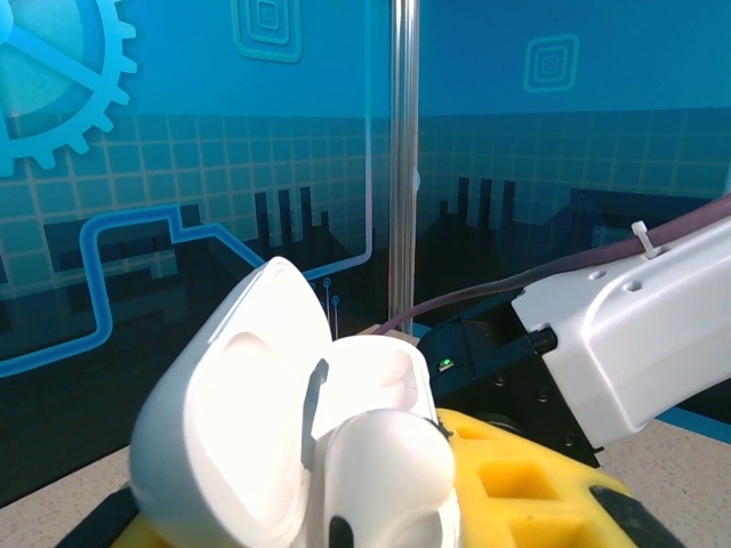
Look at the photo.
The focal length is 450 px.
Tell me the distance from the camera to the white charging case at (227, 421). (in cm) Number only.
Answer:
5.7
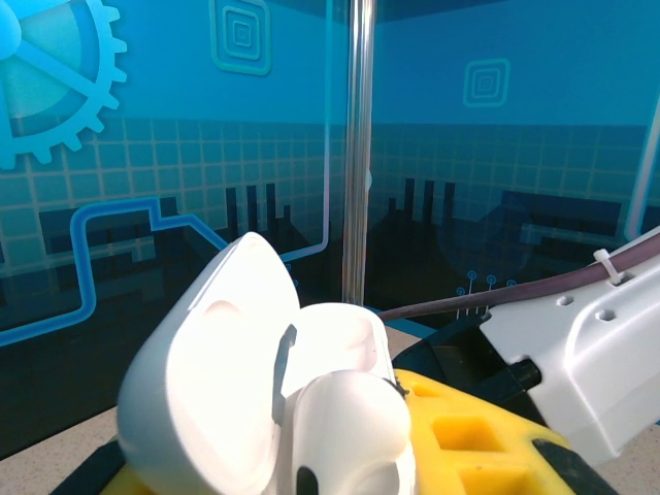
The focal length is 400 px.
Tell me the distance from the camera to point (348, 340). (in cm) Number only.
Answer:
8.8
